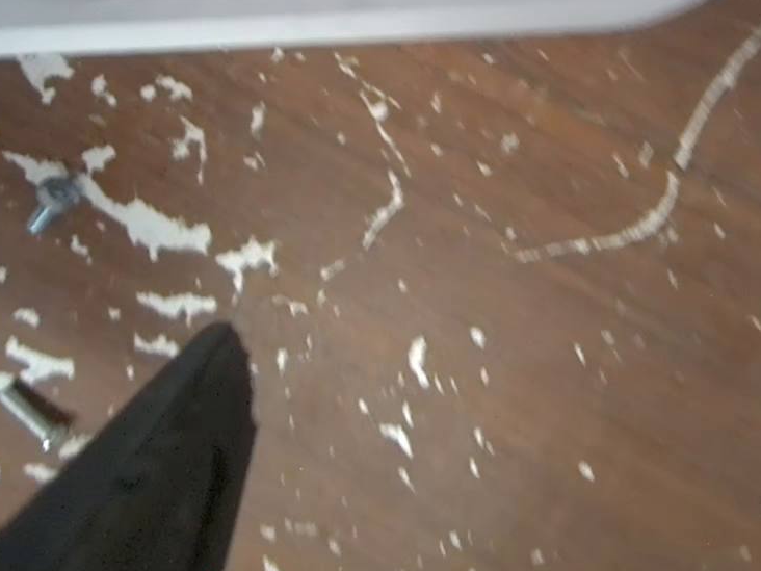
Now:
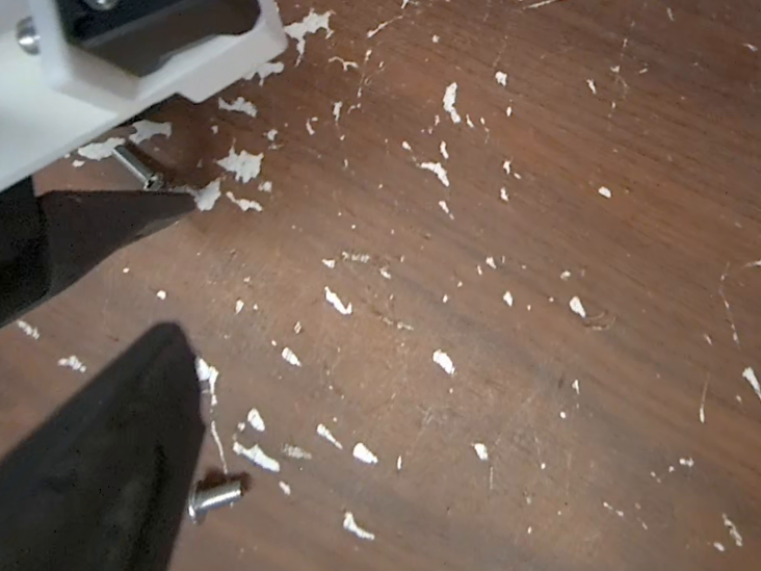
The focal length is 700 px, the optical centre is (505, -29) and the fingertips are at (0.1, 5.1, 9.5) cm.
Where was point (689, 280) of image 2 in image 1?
[669, 567]
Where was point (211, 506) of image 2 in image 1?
out of view
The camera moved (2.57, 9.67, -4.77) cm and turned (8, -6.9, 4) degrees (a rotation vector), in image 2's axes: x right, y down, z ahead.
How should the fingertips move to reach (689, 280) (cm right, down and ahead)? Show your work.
In image 1: (669, 567)
Lens distortion: small
Without the rotation = (669, 567) rotated by (-8, 6.9, -4) degrees = (848, 774)
Shift in y = 774 - 280 = 494 px
Pixels from centre = 774 - (-29) = 803 px
Depth = (focal length * move down - pixels from centre * move ahead) / shift = (700 * 9.67 - 803 * (-4.77)) / 494 = (6769 - (-3830.31)) / 494 = 10599.31 / 494 = 21.5 cm
Right of the camera: about 5.7 cm
Down from the camera: about 8.9 cm
Offset = (right, down, depth) - fingertips = (5.7, 8.9, 21.5) - (0.1, 5.1, 9.5) = (5.6, 3.8, 12.0) cm
Between the fingers? no
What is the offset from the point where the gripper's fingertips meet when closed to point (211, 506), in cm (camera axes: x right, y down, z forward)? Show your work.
In image 1: out of view, so can't triangulate
Depth by eye: about 23.1 cm
Right of the camera: about -9.8 cm
Down from the camera: about 16.5 cm
Offset = (right, down, depth) - fingertips = (-9.8, 16.5, 23.1) - (0.1, 5.1, 9.5) = (-9.9, 11.4, 13.6) cm
Between the fingers? no
